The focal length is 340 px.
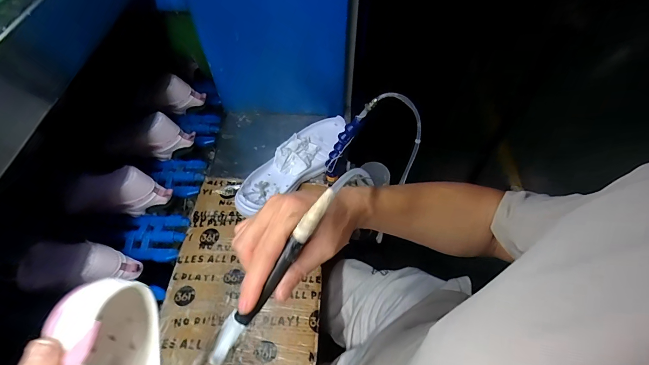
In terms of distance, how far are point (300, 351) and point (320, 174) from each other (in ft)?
1.03

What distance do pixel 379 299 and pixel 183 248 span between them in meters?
0.36

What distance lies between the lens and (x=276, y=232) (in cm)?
27.9

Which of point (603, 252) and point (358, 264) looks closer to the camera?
point (603, 252)

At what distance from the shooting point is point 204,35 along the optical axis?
64.5 cm

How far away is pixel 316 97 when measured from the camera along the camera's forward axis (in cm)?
78.1

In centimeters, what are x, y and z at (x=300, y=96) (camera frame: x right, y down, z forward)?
(-5.7, -20.0, 78.0)

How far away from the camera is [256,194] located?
0.62m

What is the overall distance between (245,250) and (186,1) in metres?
0.51

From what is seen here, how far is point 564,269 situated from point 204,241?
54.3 cm

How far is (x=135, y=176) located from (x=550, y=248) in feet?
2.07

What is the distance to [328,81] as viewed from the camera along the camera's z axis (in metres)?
0.75

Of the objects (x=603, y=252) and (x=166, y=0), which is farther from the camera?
(x=166, y=0)

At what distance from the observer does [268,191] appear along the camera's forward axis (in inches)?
24.80

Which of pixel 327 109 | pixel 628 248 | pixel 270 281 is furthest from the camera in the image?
pixel 327 109

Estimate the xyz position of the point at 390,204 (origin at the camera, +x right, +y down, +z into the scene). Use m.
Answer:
(0.070, 0.024, 0.356)

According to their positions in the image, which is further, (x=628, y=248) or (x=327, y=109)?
(x=327, y=109)

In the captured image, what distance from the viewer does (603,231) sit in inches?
8.10

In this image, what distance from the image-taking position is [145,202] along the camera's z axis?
0.64m

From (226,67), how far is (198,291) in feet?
1.47

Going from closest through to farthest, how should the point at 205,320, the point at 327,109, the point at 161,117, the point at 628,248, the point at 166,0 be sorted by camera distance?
the point at 628,248, the point at 205,320, the point at 166,0, the point at 161,117, the point at 327,109

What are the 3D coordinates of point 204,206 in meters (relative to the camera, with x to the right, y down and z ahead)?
(-0.228, 0.045, 0.643)

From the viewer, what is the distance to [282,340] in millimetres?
512
